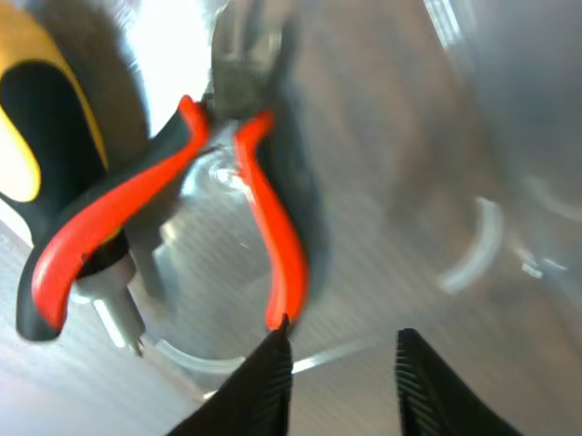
**To crop away whatever lies beyond the screwdriver located at (28,135), on the side opposite the pliers located at (246,62), which edge of the image would you trim, left or right?**
left

**Between the screwdriver located at (28,135) and the image centre, which has the larger pixel x-coordinate, the centre or the object?**
the centre

**If the photo were a map with north at the top, would the screwdriver located at (28,135) be north of the pliers located at (246,62)?**
no

